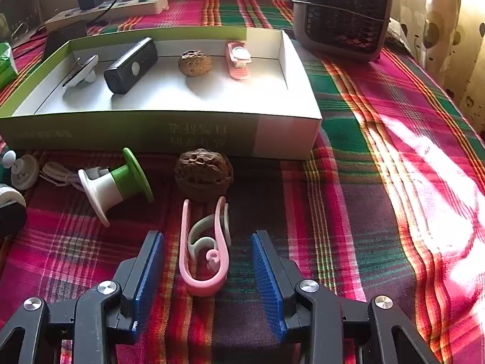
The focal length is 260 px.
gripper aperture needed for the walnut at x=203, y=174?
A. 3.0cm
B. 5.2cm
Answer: A
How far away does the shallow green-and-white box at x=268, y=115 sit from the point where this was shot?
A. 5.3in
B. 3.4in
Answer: A
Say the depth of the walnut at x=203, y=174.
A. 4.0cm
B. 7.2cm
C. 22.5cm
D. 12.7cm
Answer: D
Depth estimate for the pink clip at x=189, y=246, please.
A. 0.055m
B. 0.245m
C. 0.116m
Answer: C
